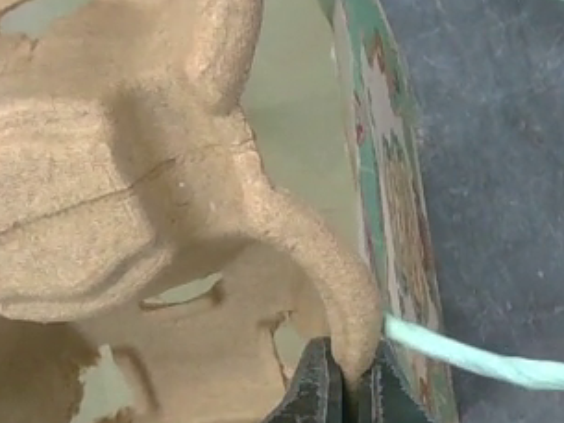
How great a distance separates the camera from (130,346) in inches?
6.69

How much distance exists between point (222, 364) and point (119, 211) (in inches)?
2.36

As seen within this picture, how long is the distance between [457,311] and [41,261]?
0.326 meters

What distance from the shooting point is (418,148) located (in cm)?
43.0

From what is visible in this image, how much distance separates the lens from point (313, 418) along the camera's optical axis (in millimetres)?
101

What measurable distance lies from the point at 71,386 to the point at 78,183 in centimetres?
6.8

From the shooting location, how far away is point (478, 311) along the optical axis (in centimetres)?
41.0

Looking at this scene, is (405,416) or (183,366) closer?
(405,416)

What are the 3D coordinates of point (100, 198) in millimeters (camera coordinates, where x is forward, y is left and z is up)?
(120, 29, 2)

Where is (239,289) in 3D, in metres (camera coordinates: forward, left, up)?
(0.162, 0.009, -0.017)

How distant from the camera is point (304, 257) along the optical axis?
0.392 feet

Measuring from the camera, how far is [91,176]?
0.119 metres

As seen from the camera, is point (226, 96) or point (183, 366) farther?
point (183, 366)

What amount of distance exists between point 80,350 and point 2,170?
6.2 centimetres

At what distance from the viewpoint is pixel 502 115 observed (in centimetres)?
42.3

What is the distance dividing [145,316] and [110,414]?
0.026 metres

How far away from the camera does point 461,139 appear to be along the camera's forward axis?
16.76 inches

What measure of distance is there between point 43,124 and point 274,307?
65mm

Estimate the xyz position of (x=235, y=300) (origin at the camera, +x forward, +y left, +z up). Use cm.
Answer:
(16.3, 1.0, -2.0)

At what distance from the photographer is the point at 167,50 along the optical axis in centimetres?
12.2
